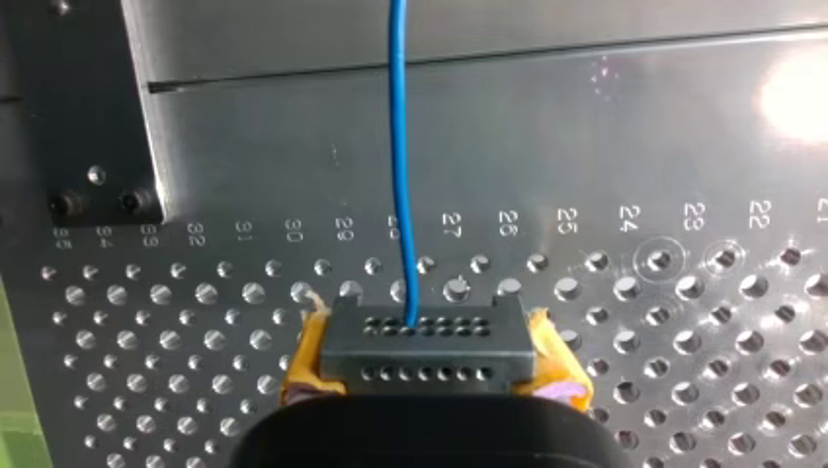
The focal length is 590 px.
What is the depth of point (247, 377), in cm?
24.3
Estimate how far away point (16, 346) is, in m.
0.26
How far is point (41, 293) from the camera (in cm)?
24.9
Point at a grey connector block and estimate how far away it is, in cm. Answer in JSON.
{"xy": [430, 338], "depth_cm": 11.2}
